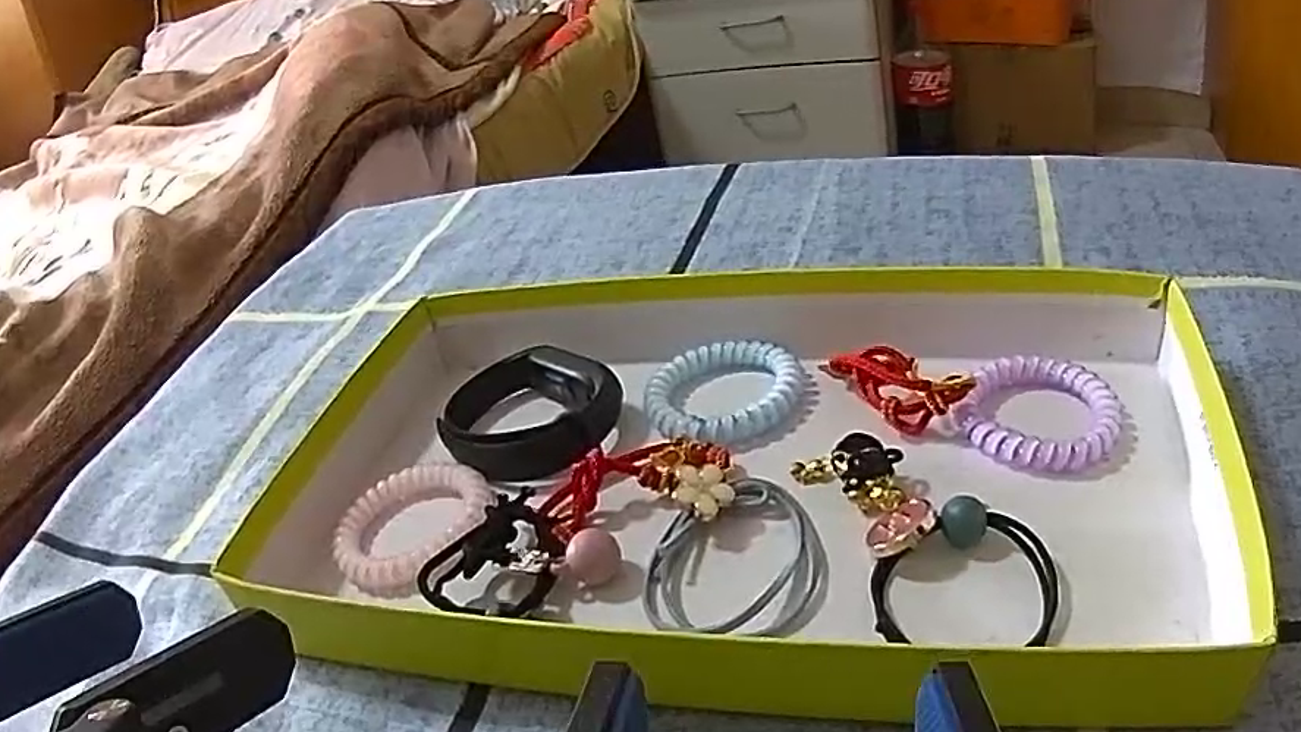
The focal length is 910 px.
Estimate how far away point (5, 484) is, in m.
0.46
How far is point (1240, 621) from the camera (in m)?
0.19
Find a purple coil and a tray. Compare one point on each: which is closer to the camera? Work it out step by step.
Purple coil: at (1012, 449), depth ≈ 25.5 cm
Tray: at (1166, 542), depth ≈ 23.1 cm
Compare the depths: 23.1 < 25.5
Answer: tray
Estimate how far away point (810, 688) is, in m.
0.20
